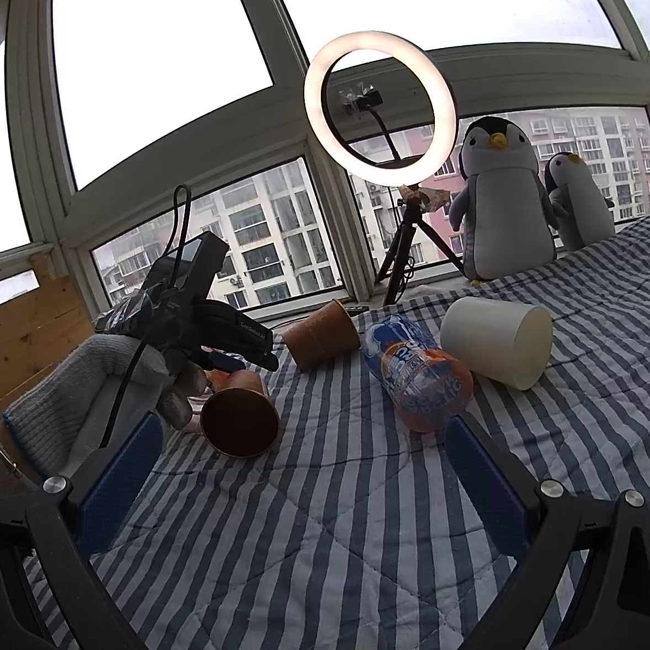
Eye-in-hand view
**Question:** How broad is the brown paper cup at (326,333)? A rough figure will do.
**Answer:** 6 cm

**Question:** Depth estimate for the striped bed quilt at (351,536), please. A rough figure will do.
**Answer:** 19 cm

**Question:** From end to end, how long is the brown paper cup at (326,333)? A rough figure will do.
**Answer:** 9 cm

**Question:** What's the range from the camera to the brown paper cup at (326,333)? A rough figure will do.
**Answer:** 43 cm

